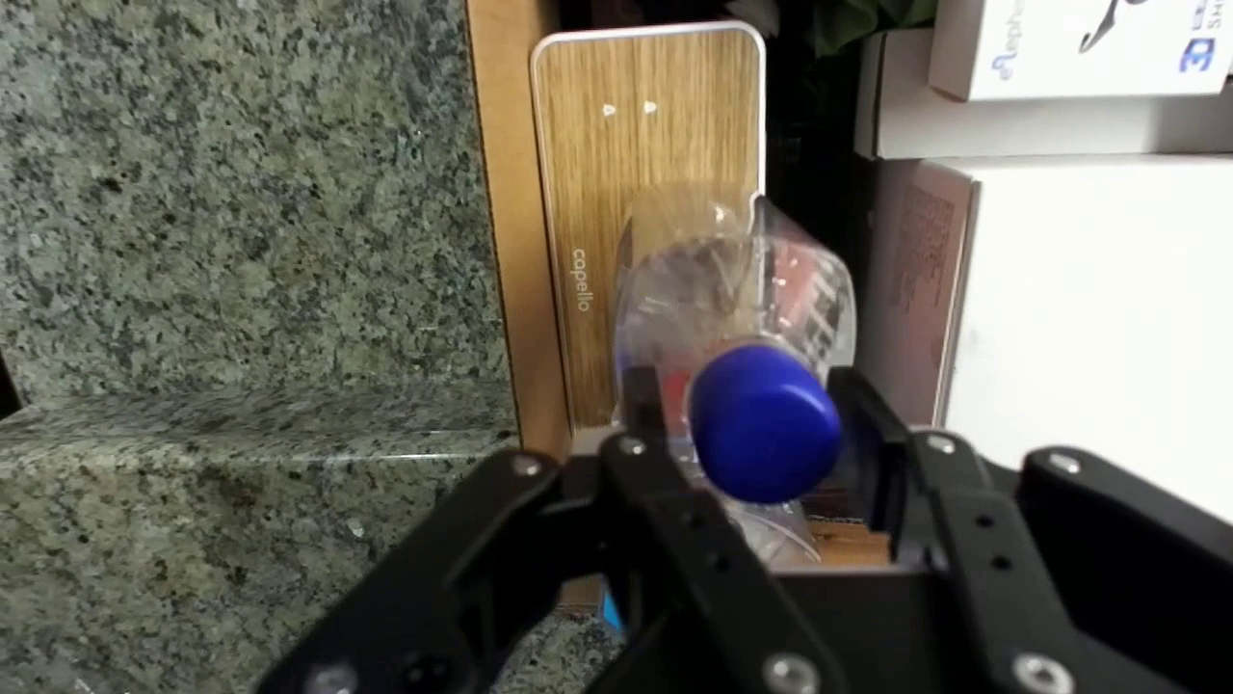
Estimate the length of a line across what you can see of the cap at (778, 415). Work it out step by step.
Real size ≈ 3.0 cm
Edges: (699, 456), (825, 392)
Size in pixels = sqrt((825 - 699)^2 + (456 - 392)^2) = 141 px
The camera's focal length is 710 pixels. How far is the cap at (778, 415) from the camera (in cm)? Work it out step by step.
Distance from the camera = focal length * real size / size in pixels = 710 * 3.0 / 141 = 15.1 cm
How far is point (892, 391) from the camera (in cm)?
33.0
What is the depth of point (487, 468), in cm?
11.8
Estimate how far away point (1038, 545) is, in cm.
11.7
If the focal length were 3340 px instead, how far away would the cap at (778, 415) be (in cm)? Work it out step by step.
Distance from the camera = focal length * real size / size in pixels = 3340 * 3.0 / 141 = 71.1 cm
